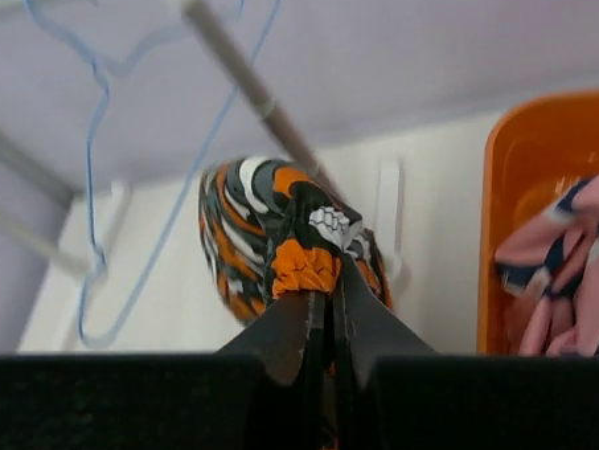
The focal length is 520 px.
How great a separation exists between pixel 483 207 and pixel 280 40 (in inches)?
14.41

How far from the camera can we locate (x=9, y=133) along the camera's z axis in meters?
0.90

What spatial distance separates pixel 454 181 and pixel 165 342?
0.49m

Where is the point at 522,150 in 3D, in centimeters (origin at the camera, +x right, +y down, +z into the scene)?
(26.1, -8.7, 58.4)

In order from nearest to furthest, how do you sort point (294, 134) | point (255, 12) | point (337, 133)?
point (294, 134)
point (255, 12)
point (337, 133)

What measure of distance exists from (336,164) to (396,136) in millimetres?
107

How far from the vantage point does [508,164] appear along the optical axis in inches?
23.10

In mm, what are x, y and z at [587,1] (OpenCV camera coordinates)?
(366, -283, 615)

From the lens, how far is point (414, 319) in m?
0.09

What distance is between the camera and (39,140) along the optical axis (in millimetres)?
919

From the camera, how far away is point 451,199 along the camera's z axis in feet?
2.38

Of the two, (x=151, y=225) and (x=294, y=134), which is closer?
(x=294, y=134)

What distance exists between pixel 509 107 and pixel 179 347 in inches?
24.28

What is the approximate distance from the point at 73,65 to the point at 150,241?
0.32m

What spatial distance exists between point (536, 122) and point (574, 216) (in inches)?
6.79

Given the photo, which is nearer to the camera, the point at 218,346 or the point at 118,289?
the point at 218,346

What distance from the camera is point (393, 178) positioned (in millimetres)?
767

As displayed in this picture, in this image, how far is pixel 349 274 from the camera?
11.4cm

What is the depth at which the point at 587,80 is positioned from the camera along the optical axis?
2.363ft

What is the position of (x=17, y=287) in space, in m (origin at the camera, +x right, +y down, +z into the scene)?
(-0.503, 0.111, 0.962)

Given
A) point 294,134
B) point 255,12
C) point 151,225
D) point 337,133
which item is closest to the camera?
point 294,134

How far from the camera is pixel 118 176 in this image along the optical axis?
99.3 cm

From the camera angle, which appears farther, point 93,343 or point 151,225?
point 151,225
